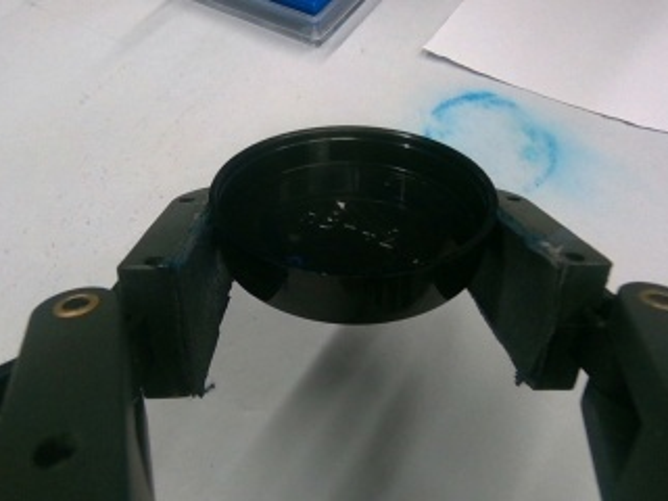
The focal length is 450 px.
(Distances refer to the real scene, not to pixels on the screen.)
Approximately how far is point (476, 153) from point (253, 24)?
0.397 ft

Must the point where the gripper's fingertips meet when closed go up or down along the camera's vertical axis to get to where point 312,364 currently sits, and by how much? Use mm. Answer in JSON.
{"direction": "down", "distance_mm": 37}

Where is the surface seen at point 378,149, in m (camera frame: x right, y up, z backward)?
(0.010, 0.022, -0.097)

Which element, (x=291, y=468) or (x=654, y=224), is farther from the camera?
(x=654, y=224)

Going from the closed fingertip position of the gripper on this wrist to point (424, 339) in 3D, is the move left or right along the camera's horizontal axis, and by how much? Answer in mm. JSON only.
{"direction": "right", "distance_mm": 24}

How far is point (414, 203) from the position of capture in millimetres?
97

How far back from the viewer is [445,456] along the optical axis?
11.7 cm

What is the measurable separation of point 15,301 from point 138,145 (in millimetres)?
72

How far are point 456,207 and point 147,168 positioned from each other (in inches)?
5.00

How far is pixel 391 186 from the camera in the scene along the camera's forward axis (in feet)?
0.32

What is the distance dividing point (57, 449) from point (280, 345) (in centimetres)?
9.0

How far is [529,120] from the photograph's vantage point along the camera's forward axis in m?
0.17

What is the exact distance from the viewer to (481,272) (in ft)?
0.30

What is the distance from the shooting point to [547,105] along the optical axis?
0.555ft

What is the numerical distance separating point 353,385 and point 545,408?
0.05 metres

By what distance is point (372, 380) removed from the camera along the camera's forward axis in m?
0.13

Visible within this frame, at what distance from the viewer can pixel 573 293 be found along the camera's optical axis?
0.07 m

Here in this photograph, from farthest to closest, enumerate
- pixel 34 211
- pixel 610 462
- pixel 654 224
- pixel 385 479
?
pixel 34 211 → pixel 654 224 → pixel 385 479 → pixel 610 462

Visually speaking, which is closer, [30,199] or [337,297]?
[337,297]

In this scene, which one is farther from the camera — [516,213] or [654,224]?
[654,224]

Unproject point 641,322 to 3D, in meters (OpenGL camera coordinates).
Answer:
(0.041, -0.010, -0.060)

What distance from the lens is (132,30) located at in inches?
8.41

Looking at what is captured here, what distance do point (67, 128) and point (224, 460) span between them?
15.0cm

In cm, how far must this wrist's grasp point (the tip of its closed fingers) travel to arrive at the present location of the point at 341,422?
5.3

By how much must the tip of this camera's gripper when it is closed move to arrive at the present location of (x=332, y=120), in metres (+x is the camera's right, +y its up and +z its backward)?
(-0.003, 0.046, -0.067)

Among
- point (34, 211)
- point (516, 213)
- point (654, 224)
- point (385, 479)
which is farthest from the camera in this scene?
point (34, 211)

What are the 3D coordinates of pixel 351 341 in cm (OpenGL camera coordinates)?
(0.5, -2.7, -13.3)
